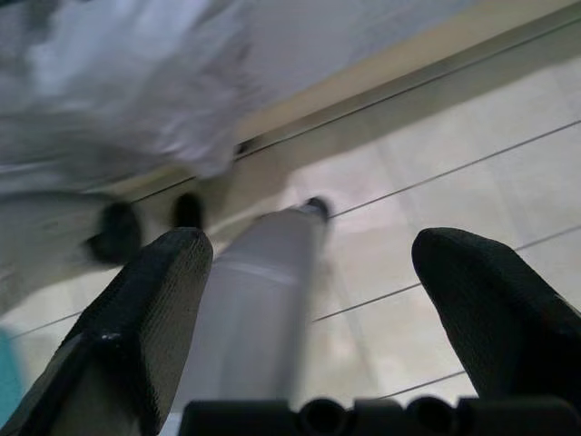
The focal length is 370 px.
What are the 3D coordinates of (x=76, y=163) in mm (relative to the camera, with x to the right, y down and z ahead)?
(-255, -61, 432)

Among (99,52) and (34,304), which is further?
(34,304)

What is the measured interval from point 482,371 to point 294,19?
386mm

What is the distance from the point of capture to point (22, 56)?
11.26 inches

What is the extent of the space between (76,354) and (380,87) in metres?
0.73

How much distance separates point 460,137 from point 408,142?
98mm

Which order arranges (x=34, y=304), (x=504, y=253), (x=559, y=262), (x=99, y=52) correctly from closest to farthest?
(x=504, y=253) < (x=99, y=52) < (x=559, y=262) < (x=34, y=304)

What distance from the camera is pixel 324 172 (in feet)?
2.34

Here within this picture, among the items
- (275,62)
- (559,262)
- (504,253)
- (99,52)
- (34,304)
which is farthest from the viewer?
(34,304)

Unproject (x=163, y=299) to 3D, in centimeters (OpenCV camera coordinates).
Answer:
(-2.4, 1.6, 6.9)

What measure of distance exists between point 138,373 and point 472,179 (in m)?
0.73

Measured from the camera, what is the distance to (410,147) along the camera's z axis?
0.70 meters

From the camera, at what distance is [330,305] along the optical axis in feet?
2.34

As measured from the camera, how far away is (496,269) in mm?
72

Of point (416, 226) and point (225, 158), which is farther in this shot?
point (416, 226)

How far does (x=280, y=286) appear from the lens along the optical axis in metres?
0.20

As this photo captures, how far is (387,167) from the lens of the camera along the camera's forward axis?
0.70 m

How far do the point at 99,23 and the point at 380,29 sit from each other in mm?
313

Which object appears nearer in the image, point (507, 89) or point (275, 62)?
point (275, 62)

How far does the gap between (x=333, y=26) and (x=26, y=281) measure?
82.3 cm

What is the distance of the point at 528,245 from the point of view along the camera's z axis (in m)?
0.68

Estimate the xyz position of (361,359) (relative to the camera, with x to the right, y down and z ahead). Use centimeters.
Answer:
(13.5, 27.9, 70.7)

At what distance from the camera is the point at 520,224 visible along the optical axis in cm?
68.3
